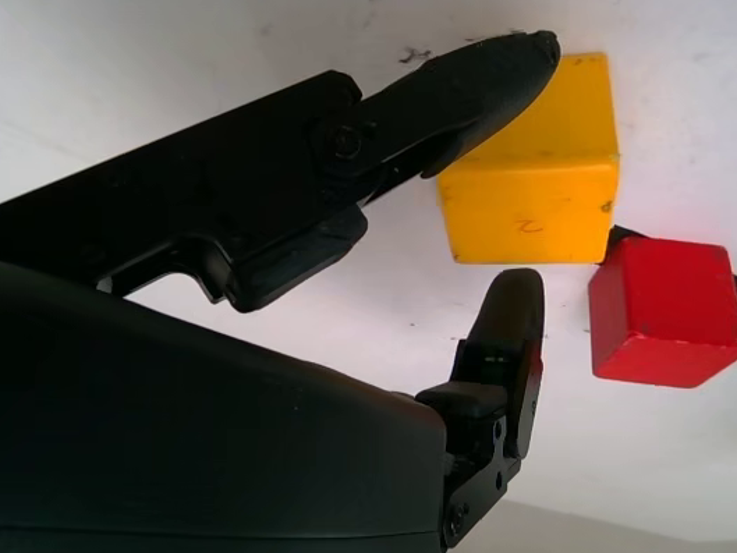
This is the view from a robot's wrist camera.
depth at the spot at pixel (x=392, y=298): 31.7 centimetres.
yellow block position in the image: (x=531, y=169)
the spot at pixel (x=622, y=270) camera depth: 22.2 centimetres.
